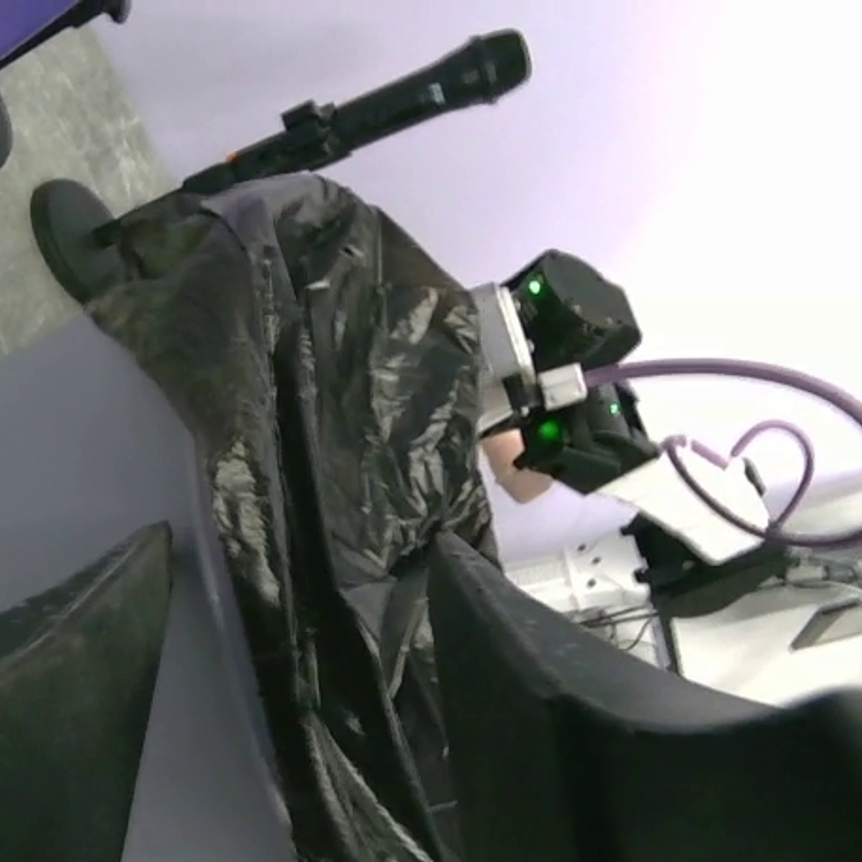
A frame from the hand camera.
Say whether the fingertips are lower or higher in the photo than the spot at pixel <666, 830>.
In the photo, the fingertips appear higher than the spot at pixel <666, 830>.
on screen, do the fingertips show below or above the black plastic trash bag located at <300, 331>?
The fingertips appear below the black plastic trash bag located at <300, 331> in the camera image.
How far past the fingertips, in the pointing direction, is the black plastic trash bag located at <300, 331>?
I'd say 0.056 meters.
